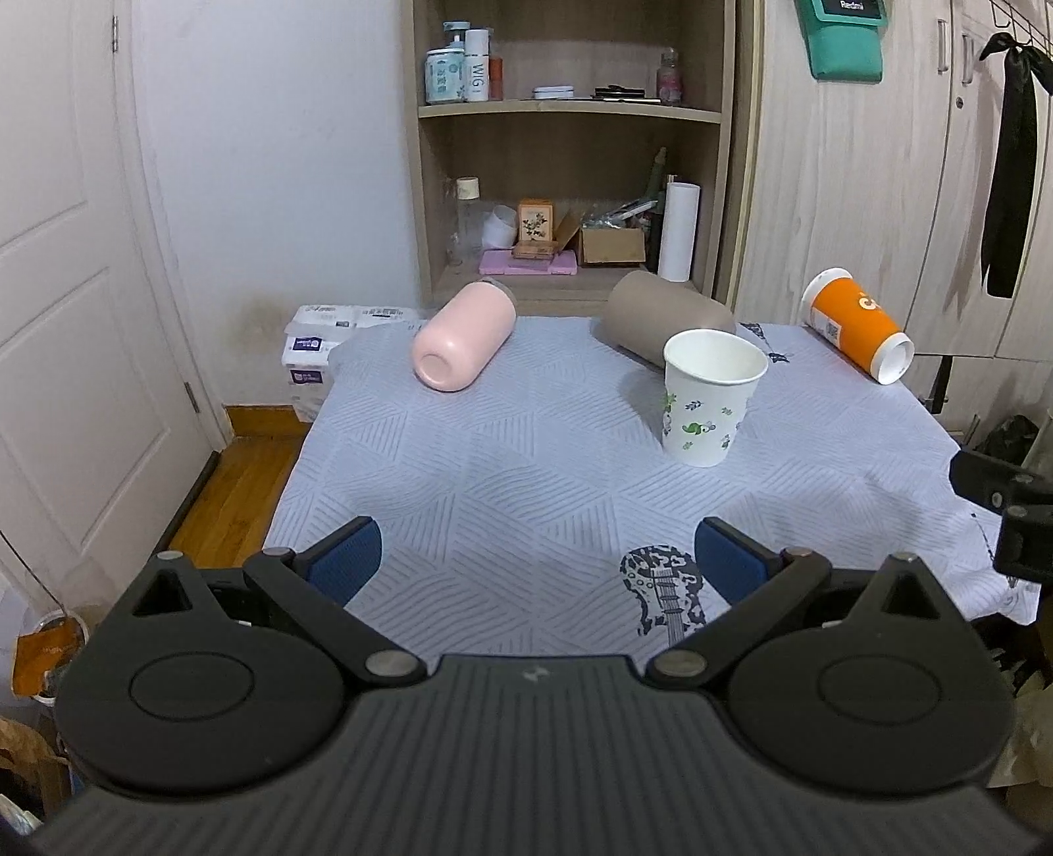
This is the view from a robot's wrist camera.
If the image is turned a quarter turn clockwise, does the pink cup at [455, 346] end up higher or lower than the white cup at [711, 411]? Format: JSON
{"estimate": "higher"}
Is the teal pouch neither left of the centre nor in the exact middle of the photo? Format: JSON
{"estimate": "yes"}
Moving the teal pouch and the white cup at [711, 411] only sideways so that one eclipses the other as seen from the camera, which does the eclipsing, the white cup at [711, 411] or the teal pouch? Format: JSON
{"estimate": "the white cup"}
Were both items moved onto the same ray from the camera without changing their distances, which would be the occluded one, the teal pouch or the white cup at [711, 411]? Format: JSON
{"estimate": "the teal pouch"}
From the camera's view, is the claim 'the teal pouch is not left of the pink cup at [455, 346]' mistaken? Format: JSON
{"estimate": "no"}
